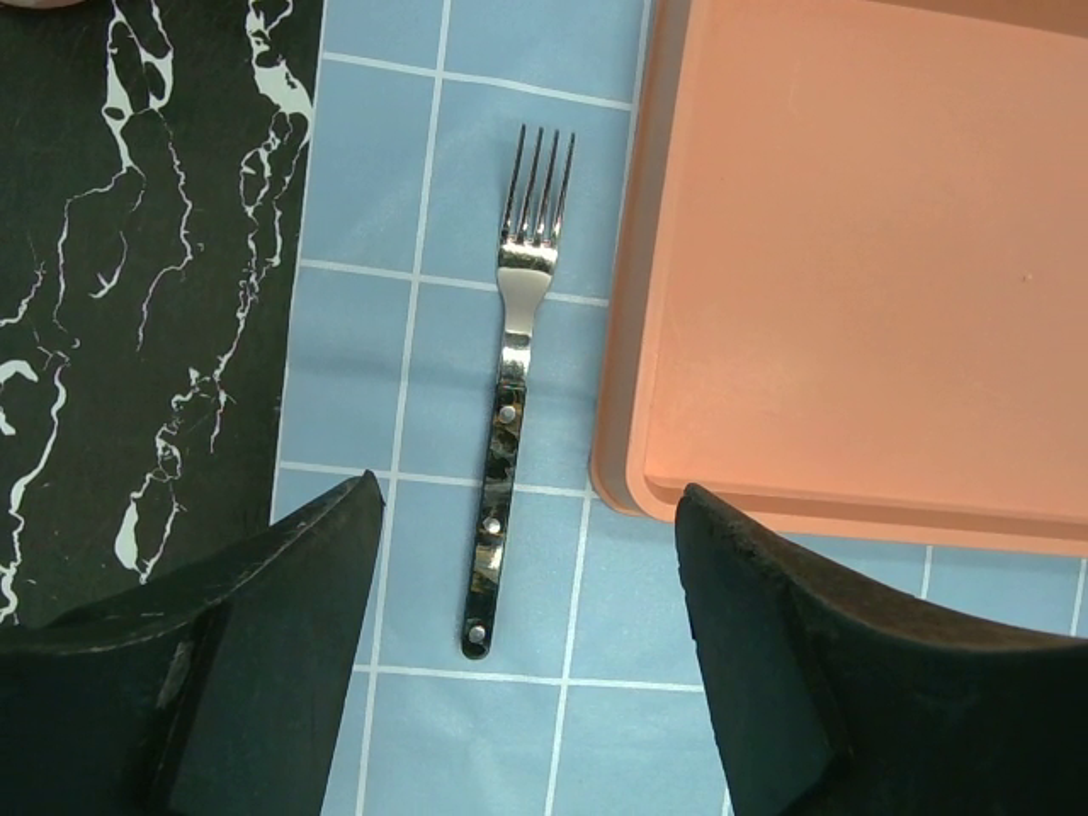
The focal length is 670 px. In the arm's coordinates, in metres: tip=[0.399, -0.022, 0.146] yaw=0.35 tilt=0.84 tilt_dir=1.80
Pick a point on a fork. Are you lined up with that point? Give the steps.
Fork: pixel (527, 238)
Spot straight below the gripper: (487, 449)
Offset right in the picture: about 0.016 m
Offset up in the picture: about 0.085 m
Picture right, in the arm's axes = (cos(yaw), sin(yaw)) = (cos(0.35), sin(0.35)) = (0.939, 0.343)
Picture up, in the arm's axes = (-sin(yaw), cos(yaw)) = (-0.343, 0.939)
Move = offset right * picture right + offset up * picture up = 0.016 * (0.939, 0.343) + 0.085 * (-0.343, 0.939) = (-0.014, 0.085) m
Target = tip + move = (0.399, -0.022) + (-0.014, 0.085) = (0.385, 0.063) m
Distance to move = sqrt((-0.014)^2 + 0.085^2) = 0.086 m
Lined up (within 0.02 m)? 0.086 >= 0.02, so no
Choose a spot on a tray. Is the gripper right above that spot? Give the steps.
Tray: pixel (847, 322)
Spot straight below the gripper: (487, 449)
Offset right in the picture: about 0.151 m
Offset up in the picture: about 0.054 m
Picture right, in the arm's axes = (cos(yaw), sin(yaw)) = (cos(0.35), sin(0.35)) = (0.939, 0.343)
Picture up, in the arm's axes = (-sin(yaw), cos(yaw)) = (-0.343, 0.939)
Move = offset right * picture right + offset up * picture up = 0.151 * (0.939, 0.343) + 0.054 * (-0.343, 0.939) = (0.123, 0.102) m
Target = tip + move = (0.399, -0.022) + (0.123, 0.102) = (0.522, 0.080) m
Distance to move = sqrt(0.123^2 + 0.102^2) = 0.160 m
Lined up (within 0.02 m)? 0.160 >= 0.02, so no
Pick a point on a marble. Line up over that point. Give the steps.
Marble: pixel (157, 128)
Spot straight below the gripper: (487, 449)
Offset right in the picture: about -0.128 m
Offset up in the picture: about 0.124 m
Picture right, in the arm's axes = (cos(yaw), sin(yaw)) = (cos(0.35), sin(0.35)) = (0.939, 0.343)
Picture up, in the arm's axes = (-sin(yaw), cos(yaw)) = (-0.343, 0.939)
Move = offset right * picture right + offset up * picture up = -0.128 * (0.939, 0.343) + 0.124 * (-0.343, 0.939) = (-0.163, 0.073) m
Target = tip + move = (0.399, -0.022) + (-0.163, 0.073) = (0.236, 0.051) m
Distance to move = sqrt((-0.163)^2 + 0.073^2) = 0.179 m
Already lined up (within 0.02 m)? 0.179 >= 0.02, so no
